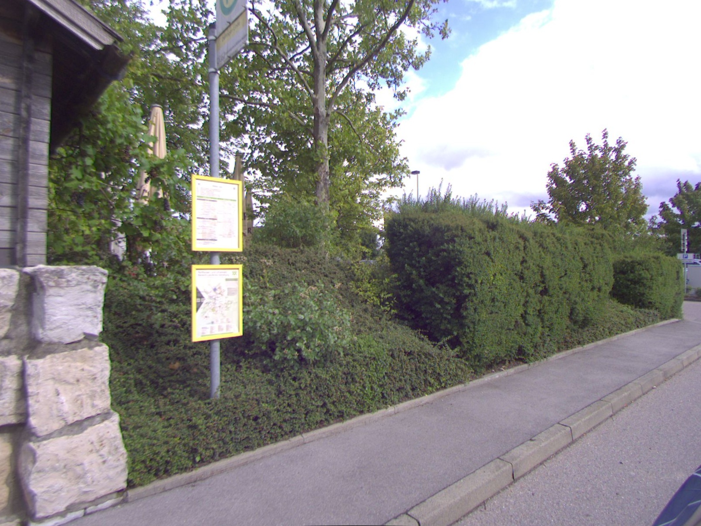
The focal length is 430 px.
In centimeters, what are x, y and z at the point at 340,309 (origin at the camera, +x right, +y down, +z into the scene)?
(-9, 42, 413)

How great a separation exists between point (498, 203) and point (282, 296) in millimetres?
3774

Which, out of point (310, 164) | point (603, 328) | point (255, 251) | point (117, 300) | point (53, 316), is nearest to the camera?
point (53, 316)

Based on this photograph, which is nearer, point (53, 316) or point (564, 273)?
point (53, 316)

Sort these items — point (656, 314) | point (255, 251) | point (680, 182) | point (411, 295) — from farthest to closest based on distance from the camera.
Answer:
point (680, 182), point (656, 314), point (411, 295), point (255, 251)

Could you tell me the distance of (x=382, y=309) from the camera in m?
4.80

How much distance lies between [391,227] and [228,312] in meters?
2.32

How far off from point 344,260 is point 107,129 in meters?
2.85

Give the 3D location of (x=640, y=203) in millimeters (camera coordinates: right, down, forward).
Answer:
(13836, -2744, 20485)

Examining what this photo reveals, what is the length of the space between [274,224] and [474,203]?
9.30 feet

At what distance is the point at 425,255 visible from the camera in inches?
190

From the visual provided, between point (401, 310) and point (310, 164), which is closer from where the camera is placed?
point (401, 310)

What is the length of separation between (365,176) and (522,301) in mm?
11440

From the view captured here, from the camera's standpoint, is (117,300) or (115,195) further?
(115,195)

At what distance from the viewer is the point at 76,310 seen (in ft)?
7.56

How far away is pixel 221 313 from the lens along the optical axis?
3.70m

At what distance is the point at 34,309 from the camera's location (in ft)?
7.62

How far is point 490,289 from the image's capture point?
469 cm

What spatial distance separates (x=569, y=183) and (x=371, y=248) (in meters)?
20.6

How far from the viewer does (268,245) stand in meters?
4.78

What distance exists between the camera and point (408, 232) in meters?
4.88

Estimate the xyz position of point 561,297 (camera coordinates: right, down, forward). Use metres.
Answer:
(2.94, 0.46, 6.02)

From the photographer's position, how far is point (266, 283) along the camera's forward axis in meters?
4.26
